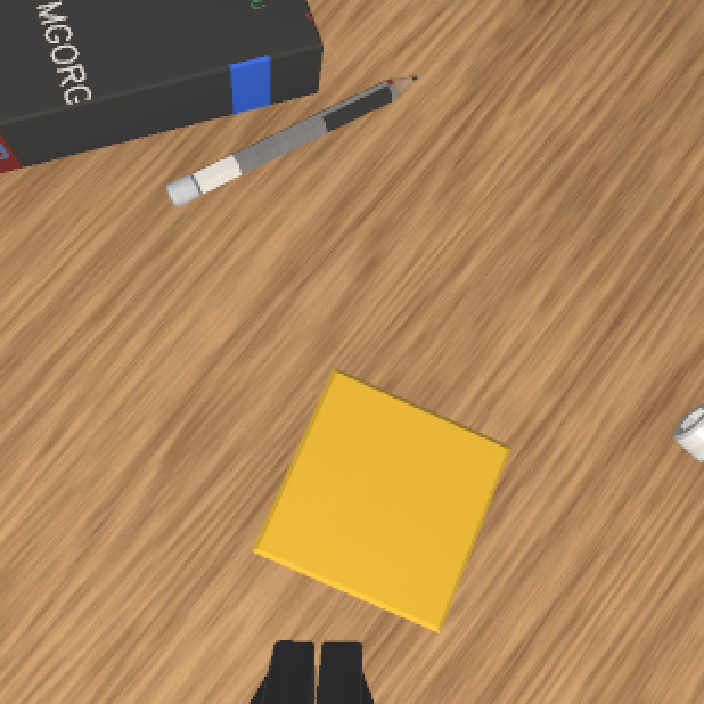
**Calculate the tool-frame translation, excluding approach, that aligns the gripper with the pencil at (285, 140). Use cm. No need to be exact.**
Left by 2 centimetres, up by 9 centimetres

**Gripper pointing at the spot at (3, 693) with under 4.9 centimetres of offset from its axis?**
No

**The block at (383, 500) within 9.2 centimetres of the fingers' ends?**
Yes

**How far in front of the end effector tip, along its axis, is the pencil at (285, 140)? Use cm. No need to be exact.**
Around 13 centimetres

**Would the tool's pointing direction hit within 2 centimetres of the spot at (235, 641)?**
No

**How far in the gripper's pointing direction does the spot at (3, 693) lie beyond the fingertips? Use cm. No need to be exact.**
Around 6 centimetres

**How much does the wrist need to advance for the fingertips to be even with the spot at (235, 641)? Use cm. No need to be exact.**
Around 8 centimetres

